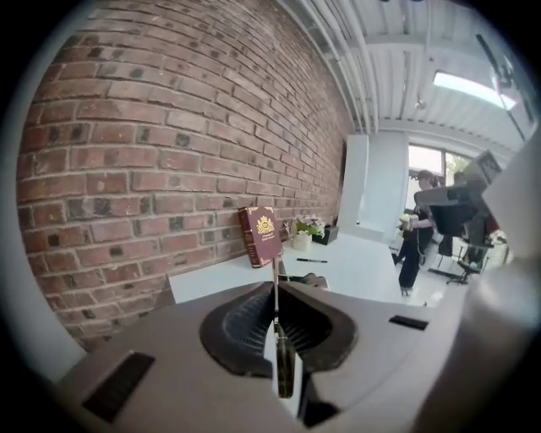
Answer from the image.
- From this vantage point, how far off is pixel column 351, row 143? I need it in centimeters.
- Approx. 132 centimetres
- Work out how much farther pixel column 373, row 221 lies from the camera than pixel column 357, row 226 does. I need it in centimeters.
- Approx. 49 centimetres
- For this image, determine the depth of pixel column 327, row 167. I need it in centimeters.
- Approx. 110 centimetres
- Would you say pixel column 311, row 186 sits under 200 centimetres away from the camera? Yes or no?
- Yes
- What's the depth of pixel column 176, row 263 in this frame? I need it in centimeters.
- Approx. 33 centimetres
